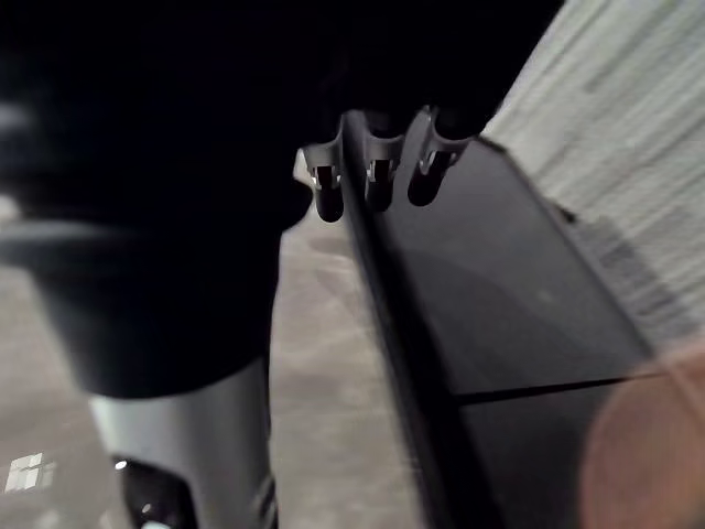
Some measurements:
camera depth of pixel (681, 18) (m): 0.521
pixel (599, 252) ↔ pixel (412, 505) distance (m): 0.671
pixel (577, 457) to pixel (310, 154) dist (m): 0.250
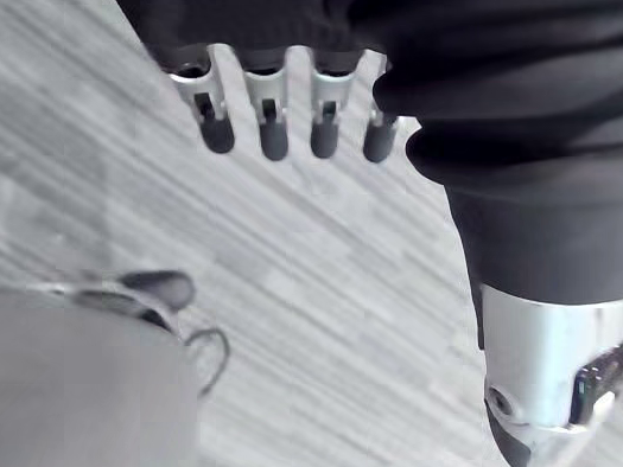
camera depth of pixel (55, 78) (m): 0.492
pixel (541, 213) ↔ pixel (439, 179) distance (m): 0.018
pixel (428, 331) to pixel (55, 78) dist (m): 0.743
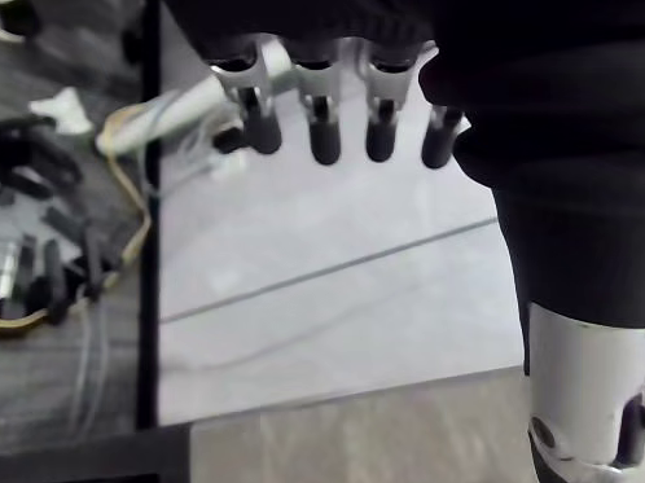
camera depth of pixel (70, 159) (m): 0.728
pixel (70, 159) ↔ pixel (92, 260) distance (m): 0.185
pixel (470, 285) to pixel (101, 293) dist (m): 0.663
